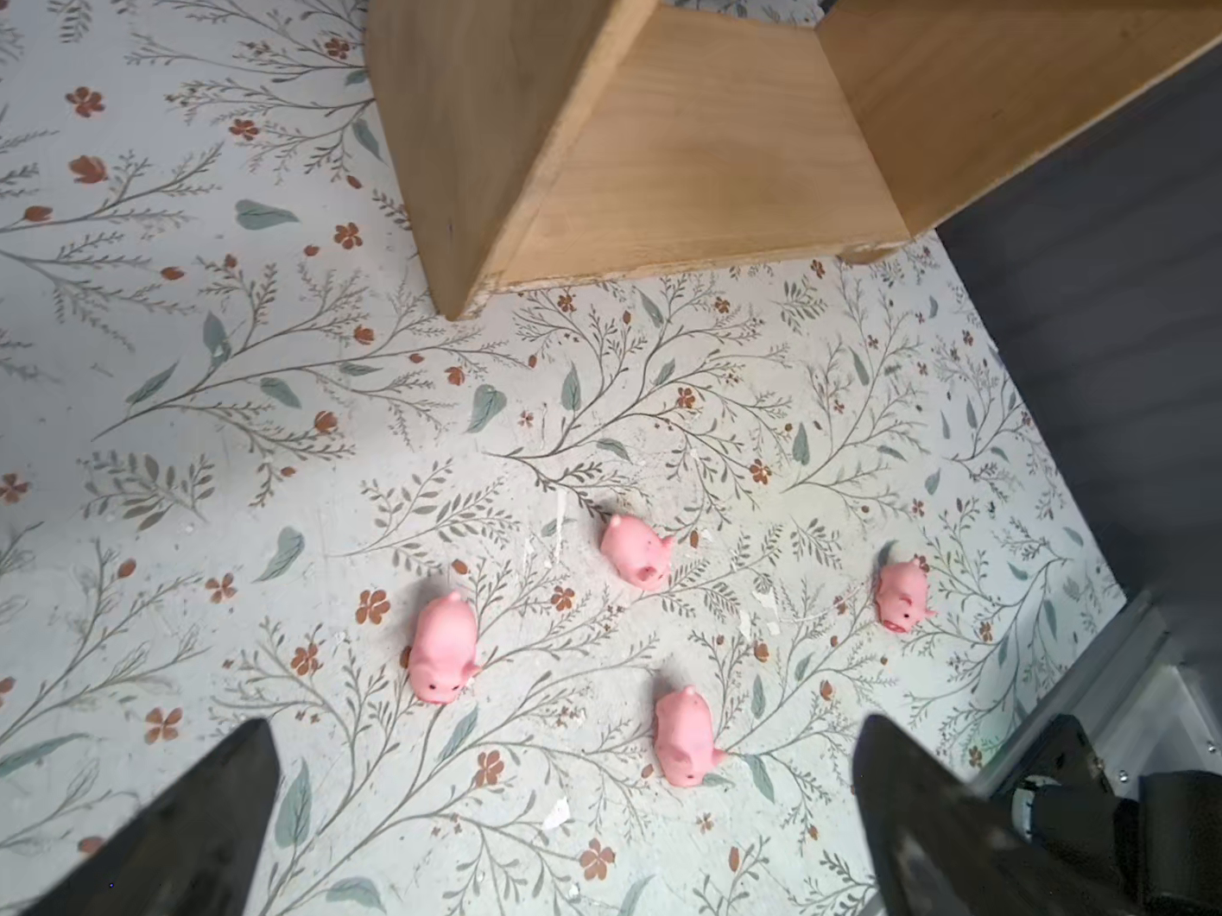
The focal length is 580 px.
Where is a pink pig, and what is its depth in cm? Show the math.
Pixel: (446, 631)
Edge pixels: (410, 651), (475, 645)
Size in pixels = sqrt((475 - 410)^2 + (651 - 645)^2) = 65 px
Physical size: about 3.1 cm
Depth = focal length * physical size / size in pixels = 580 * 3.1 / 65 = 27.7 cm
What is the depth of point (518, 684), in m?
0.312
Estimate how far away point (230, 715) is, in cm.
25.8
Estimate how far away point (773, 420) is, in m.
0.446
